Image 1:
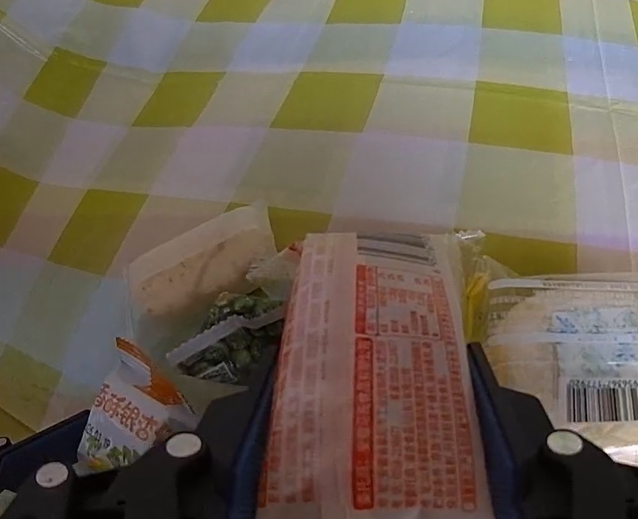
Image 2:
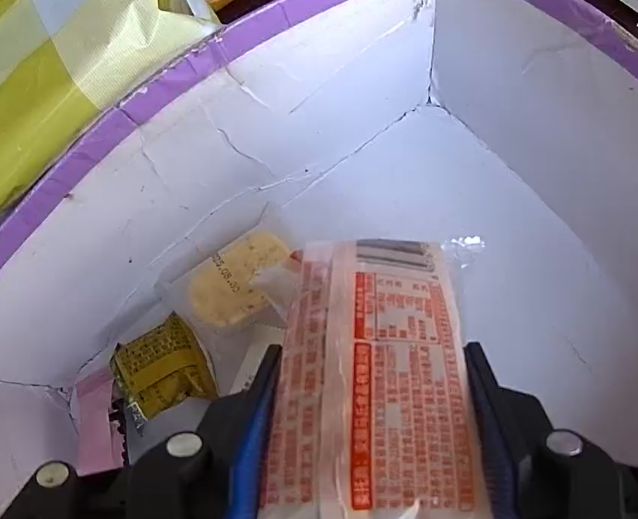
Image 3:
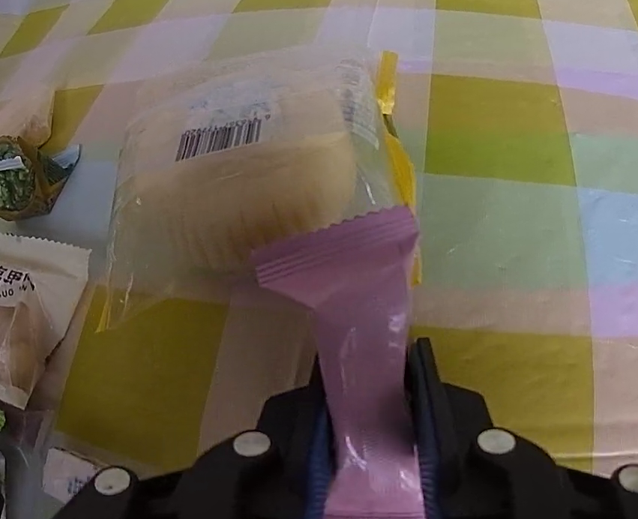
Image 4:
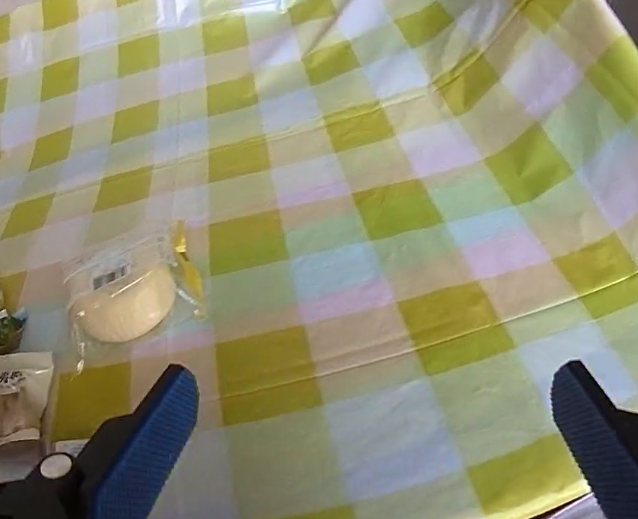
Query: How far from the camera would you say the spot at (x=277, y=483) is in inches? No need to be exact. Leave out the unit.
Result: 8
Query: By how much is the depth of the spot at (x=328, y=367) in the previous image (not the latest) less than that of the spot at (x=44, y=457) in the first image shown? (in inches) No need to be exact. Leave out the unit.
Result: 2
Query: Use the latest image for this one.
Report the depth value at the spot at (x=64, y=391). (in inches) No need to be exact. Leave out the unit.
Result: 10
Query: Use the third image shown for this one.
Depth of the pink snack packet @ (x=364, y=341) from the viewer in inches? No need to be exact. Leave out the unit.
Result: 4
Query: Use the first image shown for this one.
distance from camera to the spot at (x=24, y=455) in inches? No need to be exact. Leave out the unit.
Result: 6
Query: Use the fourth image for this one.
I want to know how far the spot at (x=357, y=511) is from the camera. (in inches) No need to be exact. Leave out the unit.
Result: 8
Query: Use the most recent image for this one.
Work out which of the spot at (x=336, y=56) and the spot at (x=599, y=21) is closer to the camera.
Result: spot at (x=599, y=21)
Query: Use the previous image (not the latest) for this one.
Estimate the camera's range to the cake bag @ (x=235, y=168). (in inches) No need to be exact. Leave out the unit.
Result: 5
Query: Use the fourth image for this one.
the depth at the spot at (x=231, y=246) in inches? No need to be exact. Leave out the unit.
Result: 13
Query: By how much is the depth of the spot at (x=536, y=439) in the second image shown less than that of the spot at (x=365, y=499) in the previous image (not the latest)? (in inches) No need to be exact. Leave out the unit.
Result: 1
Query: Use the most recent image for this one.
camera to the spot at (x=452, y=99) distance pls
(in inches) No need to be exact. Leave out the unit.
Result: 16
